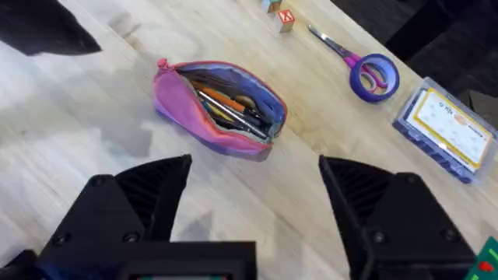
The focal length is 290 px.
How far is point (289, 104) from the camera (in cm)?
54.9
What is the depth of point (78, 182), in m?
0.436
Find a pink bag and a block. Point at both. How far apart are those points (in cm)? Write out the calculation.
Pink bag: pixel (177, 103), depth ≈ 45.4 cm
Block: pixel (284, 19), depth ≈ 57.1 cm
Offset in the image plane ≈ 25.9 cm
Depth offset = 57.1 - 45.4 = 11.7 cm
Straight-line distance = sqrt(offset in the image plane^2 + depth offset^2) = sqrt(25.9^2 + 11.7^2) = 28.4 cm
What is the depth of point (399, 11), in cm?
194.6
